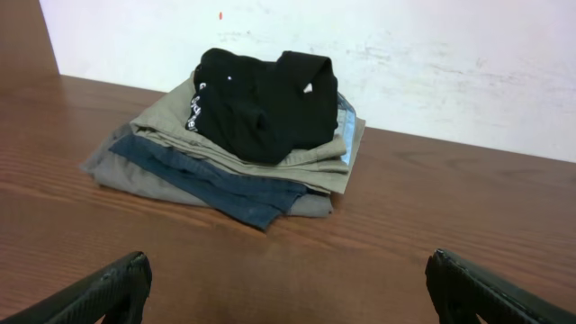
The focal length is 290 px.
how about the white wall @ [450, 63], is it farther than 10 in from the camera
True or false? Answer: true
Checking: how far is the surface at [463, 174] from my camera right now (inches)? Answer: 19.7 in
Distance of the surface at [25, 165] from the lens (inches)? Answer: 14.2 in
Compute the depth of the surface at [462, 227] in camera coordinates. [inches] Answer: 15.0 in
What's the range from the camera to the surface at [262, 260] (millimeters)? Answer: 292 mm
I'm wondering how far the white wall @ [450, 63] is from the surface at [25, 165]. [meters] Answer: 0.668 m
